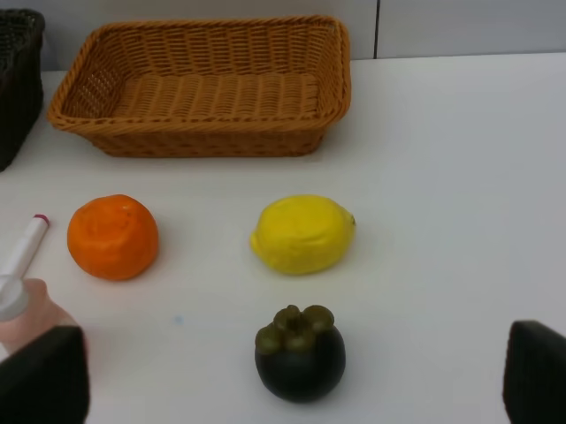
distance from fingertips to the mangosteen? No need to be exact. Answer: around 24 cm
